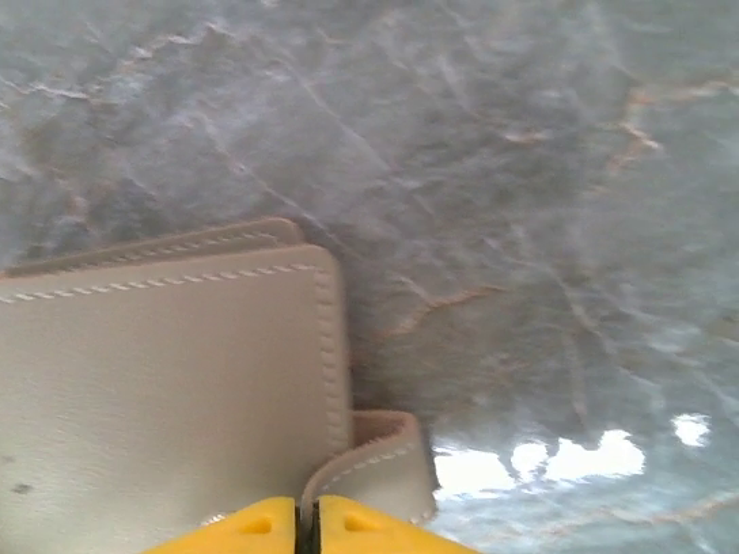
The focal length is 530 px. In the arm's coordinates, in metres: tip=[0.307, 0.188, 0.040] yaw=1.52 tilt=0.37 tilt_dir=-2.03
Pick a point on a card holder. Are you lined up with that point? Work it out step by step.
Card holder: pixel (118, 394)
Spot straight below the gripper: (322, 502)
Gap right in the picture ≈ -0.037 m
Gap up in the picture ≈ 0.019 m
Picture right, in the arm's axes = (cos(yaw), sin(yaw)) = (cos(1.52), sin(1.52)) = (0.051, 0.999)
Picture up, in the arm's axes = (-sin(yaw), cos(yaw)) = (-0.999, 0.051)
Move = gap right × picture right + gap up × picture up = -0.037 × (0.051, 0.999) + 0.019 × (-0.999, 0.051) = (-0.021, -0.036) m
New position = tip + move = (0.307, 0.188) + (-0.021, -0.036) = (0.286, 0.152) m
Distance to move = √((-0.021)² + (-0.036)²) = 0.042 m
Lined up (within 0.02 m)? 0.042 ≥ 0.02, so no
